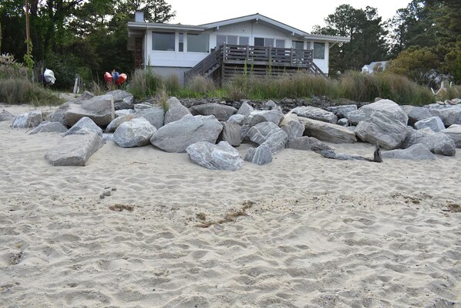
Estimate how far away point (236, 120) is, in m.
8.453
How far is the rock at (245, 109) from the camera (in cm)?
906.2
